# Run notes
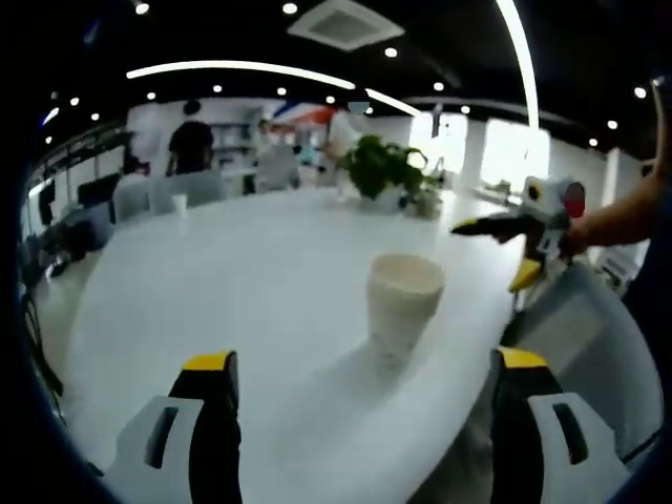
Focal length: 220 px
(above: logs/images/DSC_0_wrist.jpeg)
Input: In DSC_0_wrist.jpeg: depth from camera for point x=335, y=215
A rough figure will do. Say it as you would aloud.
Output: Eighty centimetres
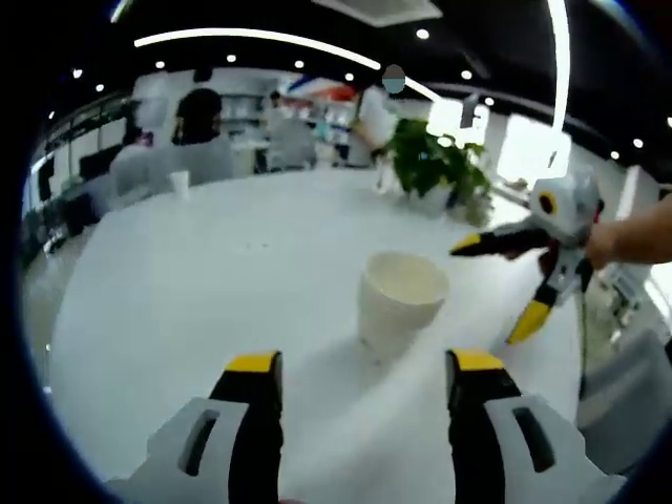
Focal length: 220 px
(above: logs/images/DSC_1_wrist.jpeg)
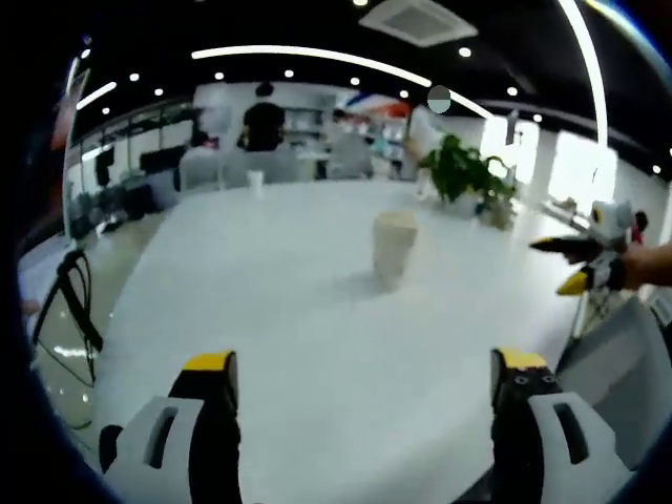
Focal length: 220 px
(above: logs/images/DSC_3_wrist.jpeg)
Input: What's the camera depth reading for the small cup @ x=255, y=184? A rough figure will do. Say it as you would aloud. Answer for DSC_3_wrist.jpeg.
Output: Eighty-three centimetres
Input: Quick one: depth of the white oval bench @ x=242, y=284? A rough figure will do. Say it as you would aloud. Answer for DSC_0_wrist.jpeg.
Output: Thirty-six centimetres
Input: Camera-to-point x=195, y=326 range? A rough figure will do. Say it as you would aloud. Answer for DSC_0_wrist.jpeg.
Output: Twenty-five centimetres
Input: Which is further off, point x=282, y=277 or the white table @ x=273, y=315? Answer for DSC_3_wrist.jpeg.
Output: Point x=282, y=277
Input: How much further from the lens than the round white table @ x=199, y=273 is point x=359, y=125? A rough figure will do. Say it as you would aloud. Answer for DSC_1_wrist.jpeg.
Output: Ninety-nine centimetres
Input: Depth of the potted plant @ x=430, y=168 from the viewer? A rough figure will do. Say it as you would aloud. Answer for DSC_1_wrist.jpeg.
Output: Sixty-one centimetres
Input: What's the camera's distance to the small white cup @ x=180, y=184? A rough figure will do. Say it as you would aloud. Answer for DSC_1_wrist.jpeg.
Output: Fifty-two centimetres
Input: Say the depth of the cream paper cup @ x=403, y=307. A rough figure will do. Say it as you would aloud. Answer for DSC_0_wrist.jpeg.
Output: Eighteen centimetres
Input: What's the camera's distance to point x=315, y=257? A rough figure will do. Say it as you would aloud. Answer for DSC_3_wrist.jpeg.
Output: Forty-three centimetres
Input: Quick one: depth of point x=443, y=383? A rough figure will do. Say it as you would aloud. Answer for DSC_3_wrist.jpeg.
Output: Twenty-one centimetres
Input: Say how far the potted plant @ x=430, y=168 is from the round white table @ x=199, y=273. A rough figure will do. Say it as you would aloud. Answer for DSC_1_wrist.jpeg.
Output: Sixty-four centimetres
